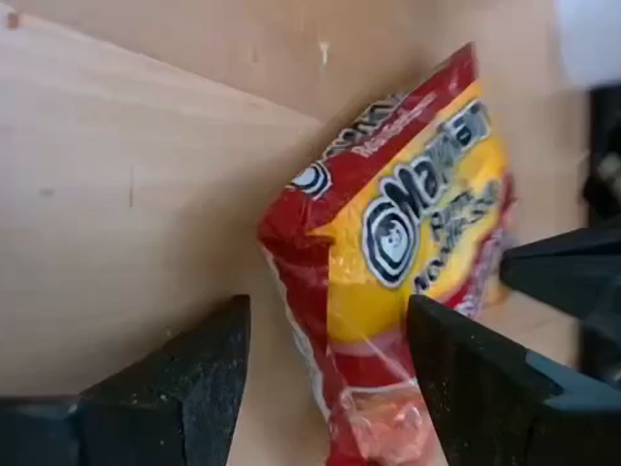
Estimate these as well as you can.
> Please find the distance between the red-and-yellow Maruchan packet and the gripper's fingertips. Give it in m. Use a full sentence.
The Euclidean distance from the gripper fingertips to the red-and-yellow Maruchan packet is 0.028 m.
